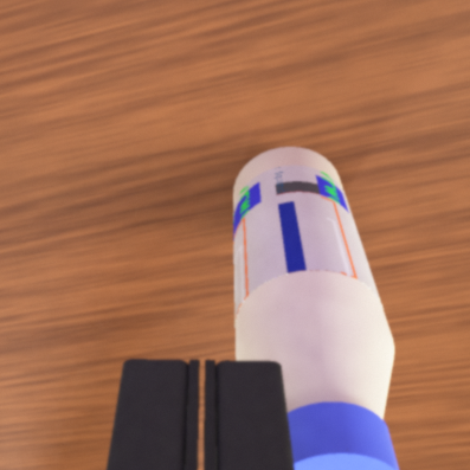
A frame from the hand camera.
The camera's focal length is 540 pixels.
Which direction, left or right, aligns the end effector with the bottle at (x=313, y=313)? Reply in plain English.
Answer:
The lateral correction needed for the bottle at (x=313, y=313) is to the right.
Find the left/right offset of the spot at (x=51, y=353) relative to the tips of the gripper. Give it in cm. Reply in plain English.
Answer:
In the left-right direction, the spot at (x=51, y=353) is displaced from the claw by 8.3 cm left.
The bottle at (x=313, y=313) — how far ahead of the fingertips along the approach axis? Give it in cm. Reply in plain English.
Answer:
Depth-wise, along the approach, the bottle at (x=313, y=313) lies in front of the fingers by 3.5 cm.
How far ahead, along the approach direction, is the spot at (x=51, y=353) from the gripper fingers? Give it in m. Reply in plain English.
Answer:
The approach-axis offset between the TCP and the spot at (x=51, y=353) is 0.124 m.
